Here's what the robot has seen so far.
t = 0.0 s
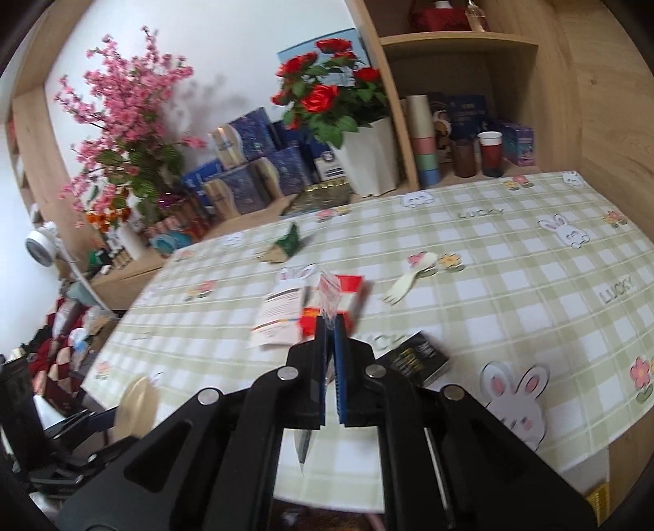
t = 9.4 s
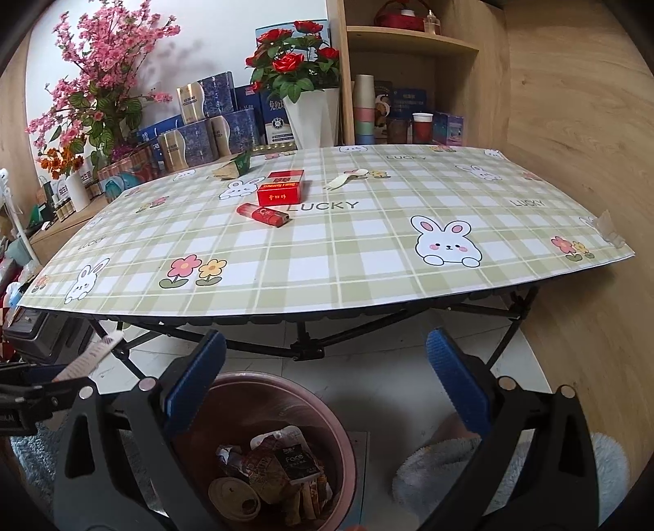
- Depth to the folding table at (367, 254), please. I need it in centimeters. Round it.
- 23 centimeters.
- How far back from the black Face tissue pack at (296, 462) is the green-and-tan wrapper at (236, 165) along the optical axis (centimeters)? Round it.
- 17 centimeters.
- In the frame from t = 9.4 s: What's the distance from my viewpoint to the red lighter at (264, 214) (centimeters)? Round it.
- 30 centimeters.
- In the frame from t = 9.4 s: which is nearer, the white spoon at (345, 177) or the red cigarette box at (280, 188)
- The red cigarette box.
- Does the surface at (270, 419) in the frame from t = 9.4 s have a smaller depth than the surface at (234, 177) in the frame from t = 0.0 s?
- Yes.
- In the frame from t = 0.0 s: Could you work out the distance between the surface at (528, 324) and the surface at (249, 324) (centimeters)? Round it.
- 36 centimeters.
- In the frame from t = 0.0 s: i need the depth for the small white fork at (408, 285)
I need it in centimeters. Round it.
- 31 centimeters.
